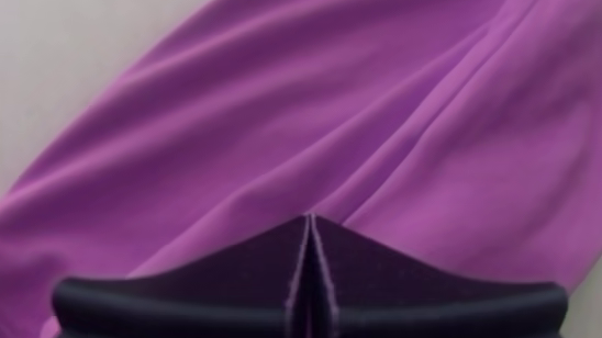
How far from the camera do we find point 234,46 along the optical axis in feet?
0.412

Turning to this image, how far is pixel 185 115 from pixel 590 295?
185 mm

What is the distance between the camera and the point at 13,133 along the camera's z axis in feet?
0.386

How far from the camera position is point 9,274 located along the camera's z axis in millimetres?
102

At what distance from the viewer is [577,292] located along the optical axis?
0.417 feet

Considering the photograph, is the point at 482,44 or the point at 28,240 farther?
the point at 482,44

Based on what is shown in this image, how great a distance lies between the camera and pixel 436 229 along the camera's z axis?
0.109 m

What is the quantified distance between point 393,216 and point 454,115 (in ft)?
0.129

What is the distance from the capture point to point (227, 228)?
0.111m

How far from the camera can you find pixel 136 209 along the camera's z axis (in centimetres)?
11.5

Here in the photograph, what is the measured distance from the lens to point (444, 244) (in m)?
0.107

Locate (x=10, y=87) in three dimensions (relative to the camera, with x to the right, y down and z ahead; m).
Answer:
(-0.121, -0.030, 0.120)

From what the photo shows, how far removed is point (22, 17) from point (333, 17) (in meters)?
0.138

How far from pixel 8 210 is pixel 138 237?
0.172 ft

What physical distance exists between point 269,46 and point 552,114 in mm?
113

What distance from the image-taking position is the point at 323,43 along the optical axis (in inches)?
5.14

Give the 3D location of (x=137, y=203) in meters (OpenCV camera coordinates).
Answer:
(-0.053, 0.012, 0.116)

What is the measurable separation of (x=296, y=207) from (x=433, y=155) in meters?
0.046

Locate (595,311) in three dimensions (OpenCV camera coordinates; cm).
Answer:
(13.4, 7.1, 12.7)

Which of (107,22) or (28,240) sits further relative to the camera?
(107,22)
